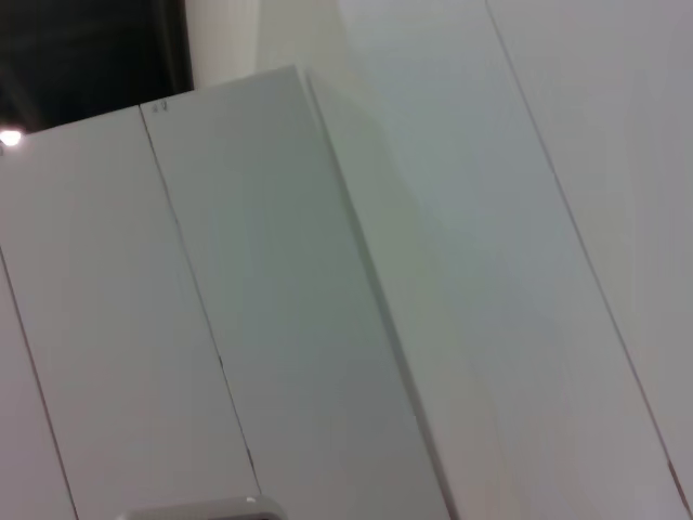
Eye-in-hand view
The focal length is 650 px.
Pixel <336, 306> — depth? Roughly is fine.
148 cm
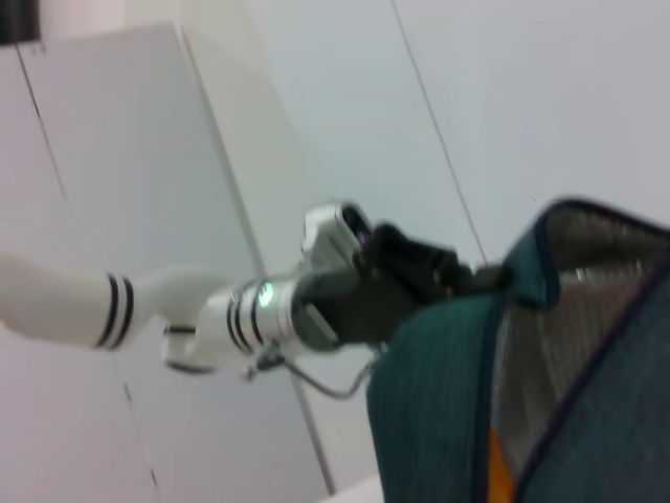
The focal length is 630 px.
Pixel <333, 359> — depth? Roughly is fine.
134 cm
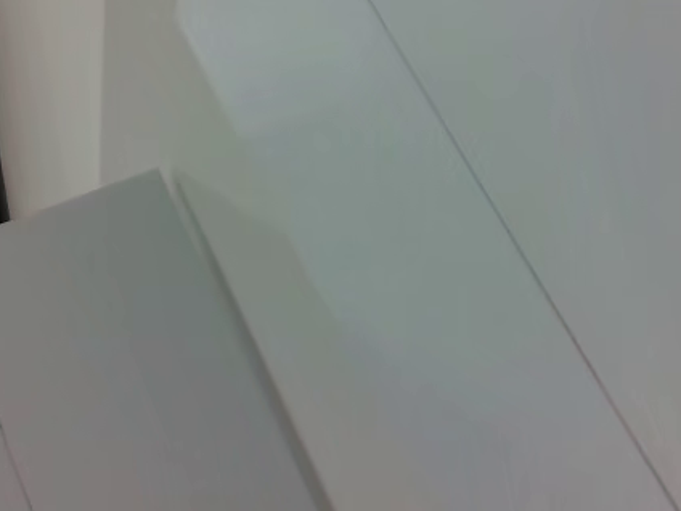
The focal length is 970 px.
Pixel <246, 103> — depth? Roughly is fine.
108 cm
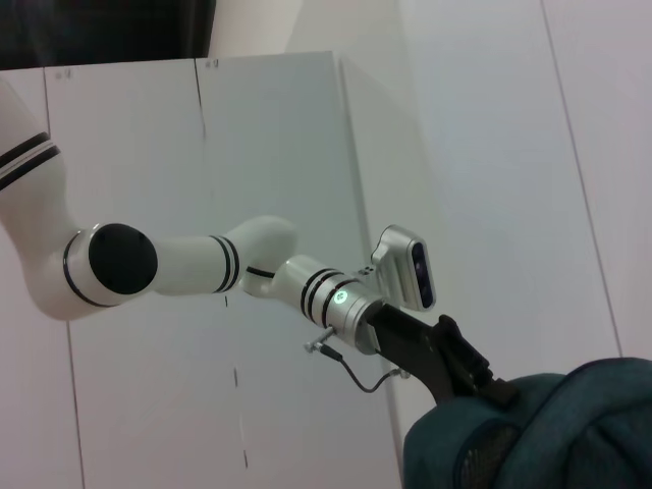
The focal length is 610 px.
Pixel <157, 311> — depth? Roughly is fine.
155 cm
